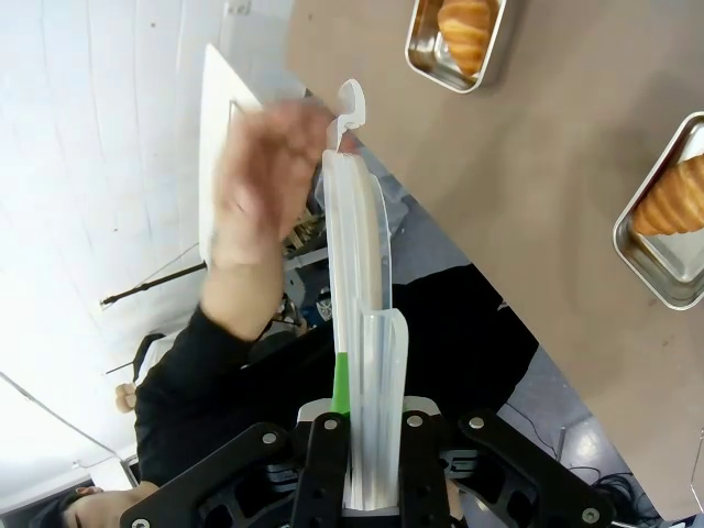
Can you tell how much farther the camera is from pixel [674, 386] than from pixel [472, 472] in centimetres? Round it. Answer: Approximately 28 cm
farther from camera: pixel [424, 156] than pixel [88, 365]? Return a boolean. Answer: False
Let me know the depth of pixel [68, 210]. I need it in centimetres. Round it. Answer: Approximately 153 cm
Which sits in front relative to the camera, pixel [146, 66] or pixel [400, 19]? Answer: Pixel [400, 19]
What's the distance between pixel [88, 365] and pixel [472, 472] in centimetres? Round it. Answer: Approximately 315 cm
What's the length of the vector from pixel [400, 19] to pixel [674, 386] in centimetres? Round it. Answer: Approximately 65 cm
